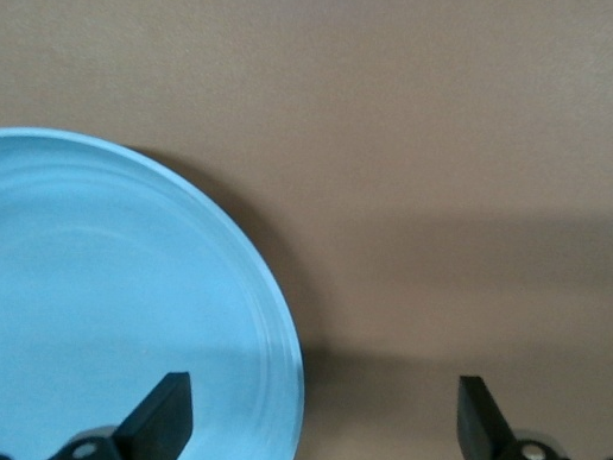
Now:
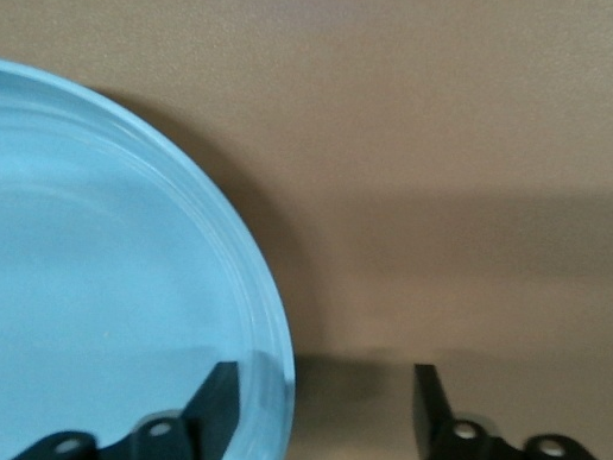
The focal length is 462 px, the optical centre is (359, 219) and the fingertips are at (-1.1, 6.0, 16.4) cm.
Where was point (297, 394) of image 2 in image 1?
[309, 382]
